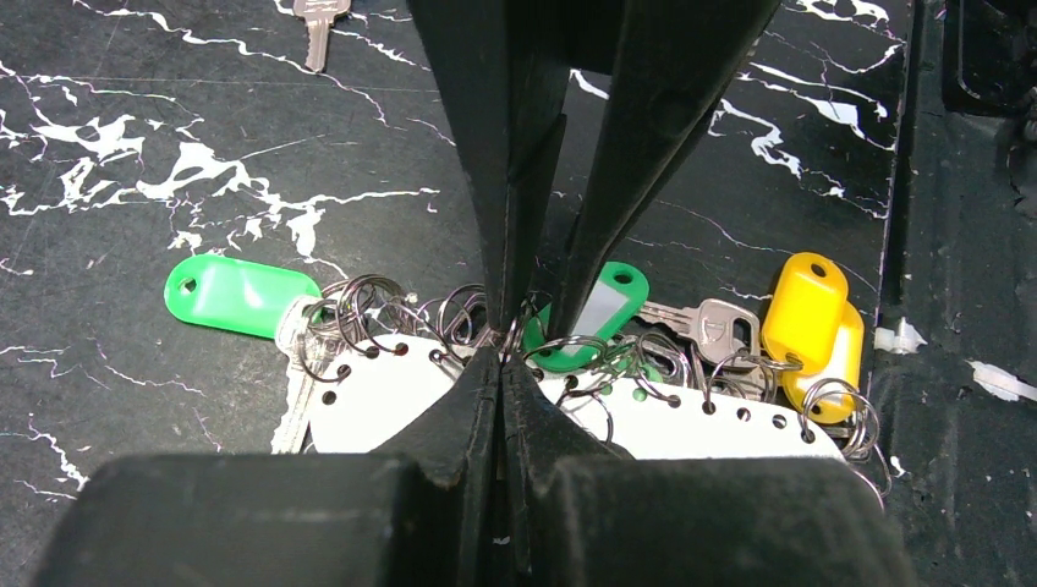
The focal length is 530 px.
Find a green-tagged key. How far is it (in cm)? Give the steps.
Location: (228, 294)
Edge pixels: (166, 281), (288, 306)
Size in the image = sqrt((288 - 166)^2 + (306 - 281)^2) = 125 px
Real size: about 4.0 cm
Distance = focal length * real size / size in the image = 530 * 4.0 / 125 = 17.0 cm
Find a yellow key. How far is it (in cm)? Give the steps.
Location: (805, 314)
Edge pixels: (772, 301), (839, 323)
Size in the image = sqrt((839 - 772)^2 + (323 - 301)^2) = 71 px
Real size: about 2.2 cm
Distance = focal length * real size / size in the image = 530 * 2.2 / 71 = 16.4 cm
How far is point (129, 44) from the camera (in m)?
0.212
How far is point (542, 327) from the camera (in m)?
0.161
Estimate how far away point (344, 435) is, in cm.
14.3
